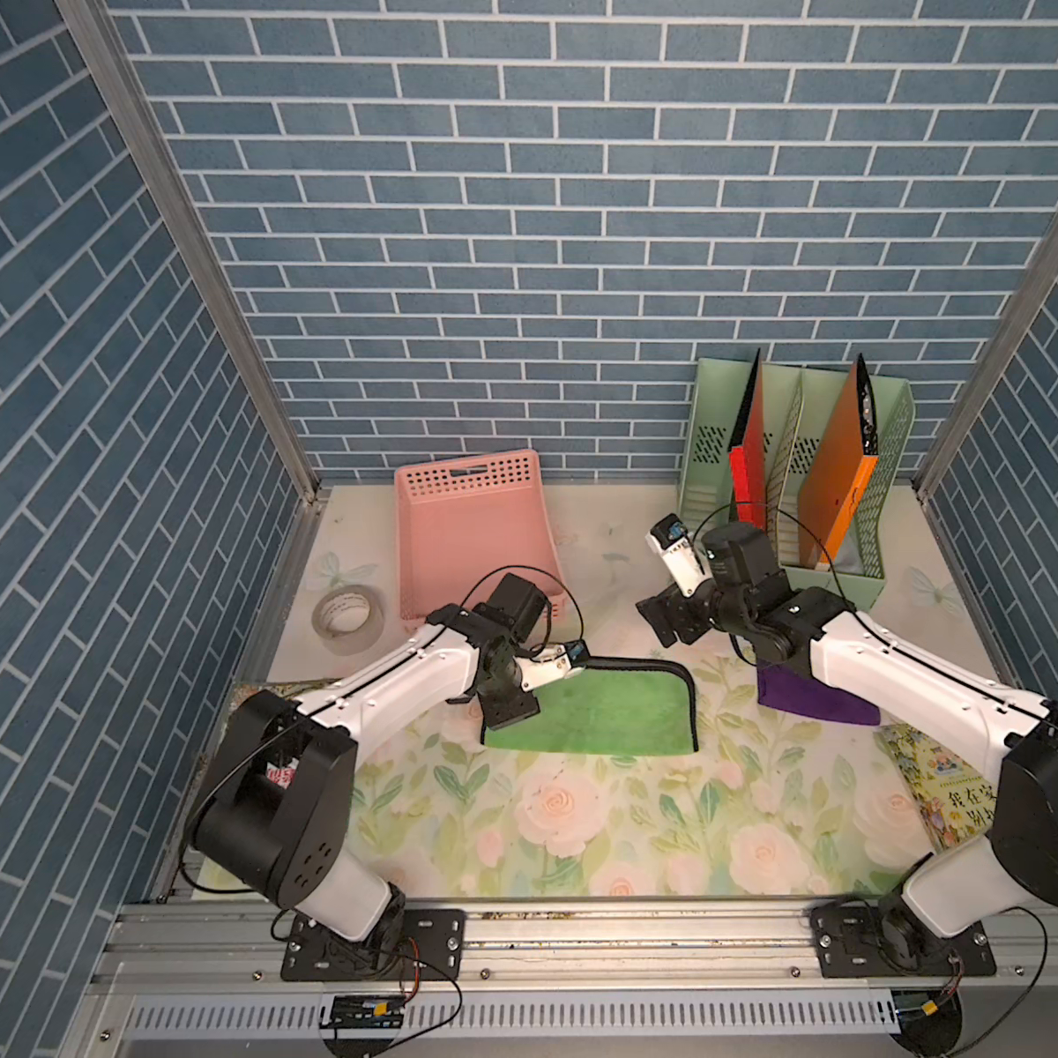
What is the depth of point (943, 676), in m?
0.517
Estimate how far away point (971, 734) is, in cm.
47.8
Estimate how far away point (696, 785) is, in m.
0.874
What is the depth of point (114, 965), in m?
0.738
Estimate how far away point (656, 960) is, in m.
0.744
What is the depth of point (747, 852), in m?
0.821
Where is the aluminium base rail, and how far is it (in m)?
(651, 978), 0.736 m
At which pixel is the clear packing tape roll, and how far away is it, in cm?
(349, 619), 102.8 cm
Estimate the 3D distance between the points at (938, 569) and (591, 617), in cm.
60.7
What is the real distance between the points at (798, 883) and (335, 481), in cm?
104.0
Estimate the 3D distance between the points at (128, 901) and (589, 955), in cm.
56.2
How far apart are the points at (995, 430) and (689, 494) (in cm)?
51.5
